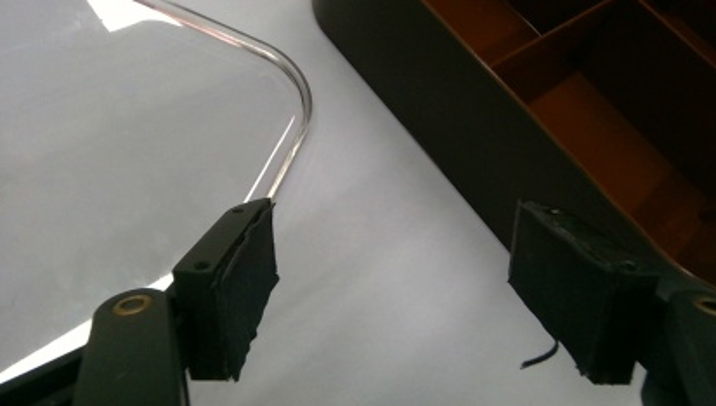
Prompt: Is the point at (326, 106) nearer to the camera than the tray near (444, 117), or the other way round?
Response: The tray near (444, 117)

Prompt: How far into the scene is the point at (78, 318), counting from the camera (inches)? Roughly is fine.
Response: 6 inches

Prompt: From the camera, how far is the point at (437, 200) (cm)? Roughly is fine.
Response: 19 centimetres

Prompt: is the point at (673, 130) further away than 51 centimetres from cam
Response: No

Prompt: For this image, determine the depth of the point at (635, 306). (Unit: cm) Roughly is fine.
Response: 6 centimetres

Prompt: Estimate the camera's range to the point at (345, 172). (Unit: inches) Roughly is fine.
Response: 7 inches

